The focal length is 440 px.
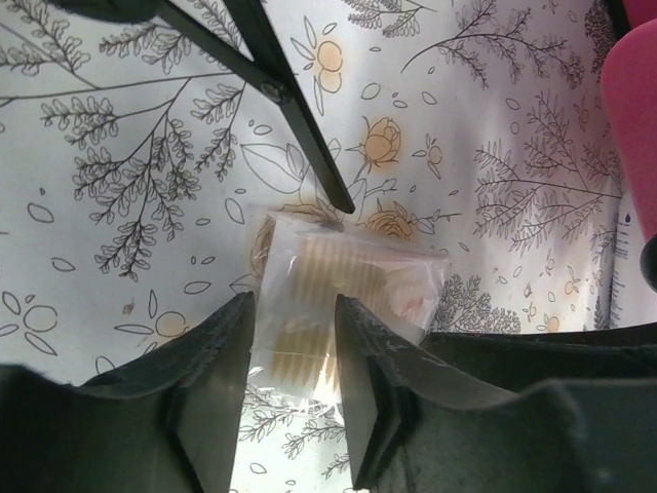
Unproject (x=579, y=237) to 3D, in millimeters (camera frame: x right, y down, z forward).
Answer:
(146, -5, 268)

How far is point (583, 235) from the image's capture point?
0.270 meters

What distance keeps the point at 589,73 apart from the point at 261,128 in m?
0.203

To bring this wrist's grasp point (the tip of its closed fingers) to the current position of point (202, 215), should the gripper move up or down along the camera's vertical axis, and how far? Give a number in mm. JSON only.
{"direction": "up", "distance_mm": 30}

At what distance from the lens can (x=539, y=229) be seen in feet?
0.801

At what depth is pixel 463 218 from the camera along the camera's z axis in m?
0.209

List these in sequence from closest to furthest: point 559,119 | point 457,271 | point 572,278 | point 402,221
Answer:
1. point 402,221
2. point 457,271
3. point 559,119
4. point 572,278

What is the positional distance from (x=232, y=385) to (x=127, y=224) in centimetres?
5.7

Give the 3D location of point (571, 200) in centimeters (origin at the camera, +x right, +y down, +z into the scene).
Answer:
(13.5, -2.5, 25.7)

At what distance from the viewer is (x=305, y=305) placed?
0.161 metres

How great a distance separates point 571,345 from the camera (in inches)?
6.38

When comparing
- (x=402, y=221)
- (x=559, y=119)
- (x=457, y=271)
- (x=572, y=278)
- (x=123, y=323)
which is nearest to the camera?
(x=123, y=323)

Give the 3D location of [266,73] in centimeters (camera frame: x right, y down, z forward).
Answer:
(-1.5, -4.1, 10.5)

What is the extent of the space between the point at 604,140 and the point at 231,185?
23.3 centimetres

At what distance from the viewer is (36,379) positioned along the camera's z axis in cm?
3.3

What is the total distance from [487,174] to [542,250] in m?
0.065

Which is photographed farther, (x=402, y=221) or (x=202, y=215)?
(x=402, y=221)

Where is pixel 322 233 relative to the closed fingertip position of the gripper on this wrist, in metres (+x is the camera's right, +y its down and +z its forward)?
(0.011, -0.025, 0.011)

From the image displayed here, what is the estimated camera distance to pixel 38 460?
33 mm

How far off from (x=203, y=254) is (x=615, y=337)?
0.477 ft

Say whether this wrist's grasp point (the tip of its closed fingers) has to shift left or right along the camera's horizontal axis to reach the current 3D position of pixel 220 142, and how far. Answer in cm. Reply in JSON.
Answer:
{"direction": "left", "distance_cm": 2.1}

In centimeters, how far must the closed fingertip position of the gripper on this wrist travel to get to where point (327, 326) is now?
2.5

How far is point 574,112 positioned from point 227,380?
237 mm

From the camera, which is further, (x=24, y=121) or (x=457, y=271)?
(x=457, y=271)

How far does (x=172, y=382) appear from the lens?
0.238ft

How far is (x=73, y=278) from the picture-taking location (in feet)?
0.393

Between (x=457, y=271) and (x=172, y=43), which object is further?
(x=457, y=271)
